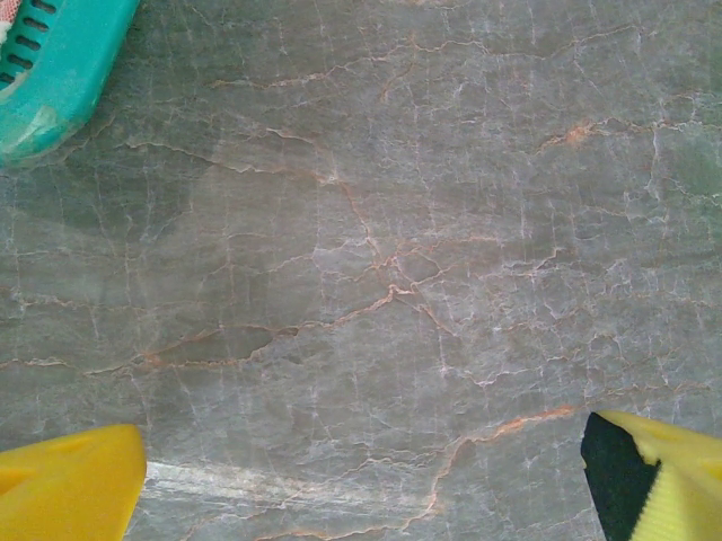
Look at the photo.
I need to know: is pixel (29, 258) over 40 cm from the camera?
no

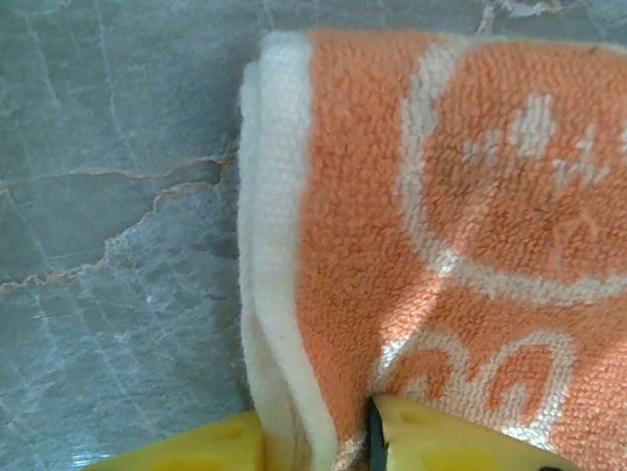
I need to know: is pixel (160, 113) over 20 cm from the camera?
no

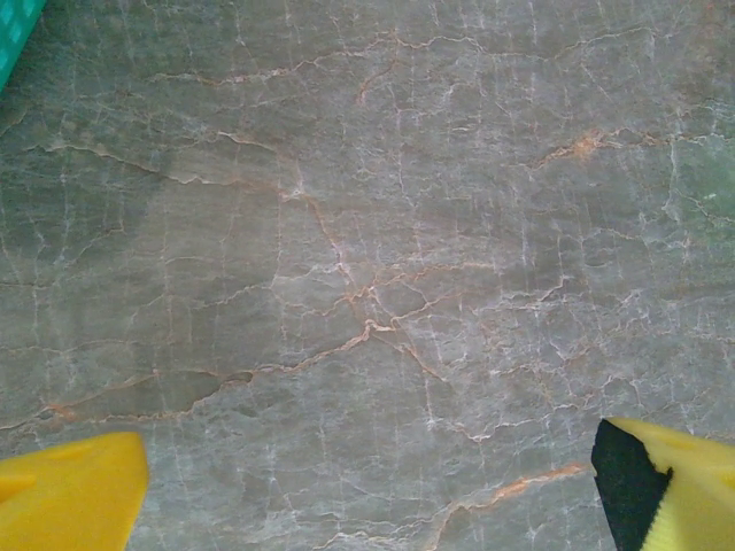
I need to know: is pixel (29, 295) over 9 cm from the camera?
yes

